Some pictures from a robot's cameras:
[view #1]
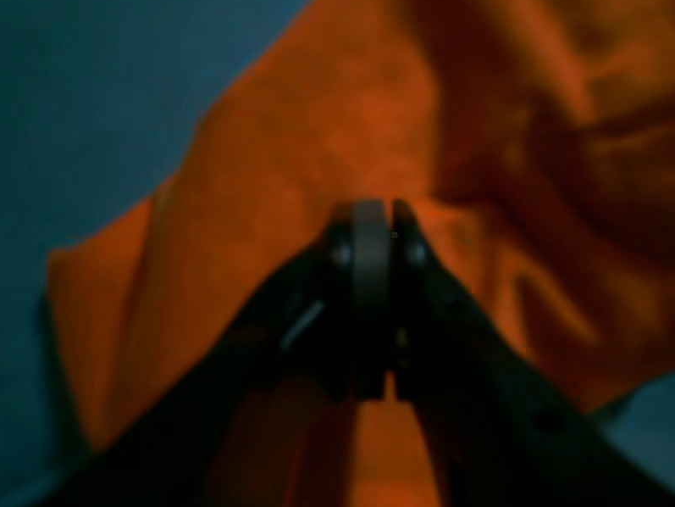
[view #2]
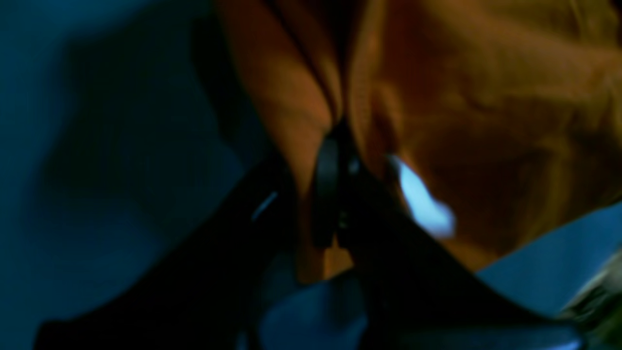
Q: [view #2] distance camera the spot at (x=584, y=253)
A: 176 mm
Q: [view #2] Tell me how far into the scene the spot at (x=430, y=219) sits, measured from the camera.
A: 140 mm
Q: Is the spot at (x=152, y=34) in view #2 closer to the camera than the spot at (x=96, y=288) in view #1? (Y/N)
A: Y
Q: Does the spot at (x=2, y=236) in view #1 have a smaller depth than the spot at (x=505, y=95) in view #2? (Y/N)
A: N
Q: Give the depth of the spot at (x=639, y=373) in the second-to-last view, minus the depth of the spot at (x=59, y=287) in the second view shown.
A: 36 mm
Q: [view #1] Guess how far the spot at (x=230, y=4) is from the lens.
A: 184 mm
